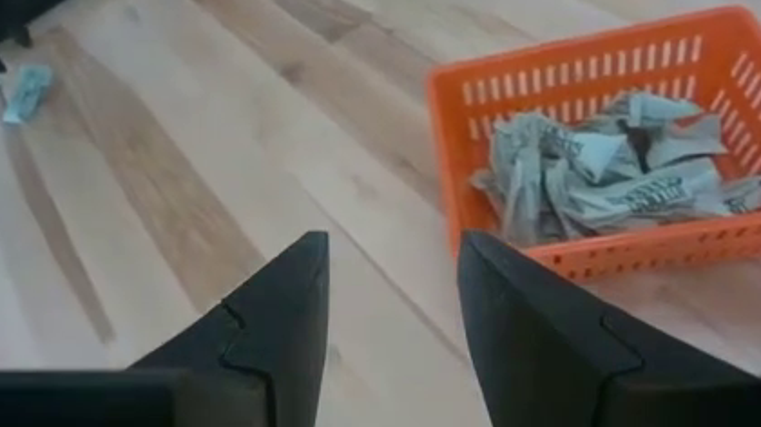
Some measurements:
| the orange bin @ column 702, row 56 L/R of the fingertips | right |
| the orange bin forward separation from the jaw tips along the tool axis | 19.7 centimetres |
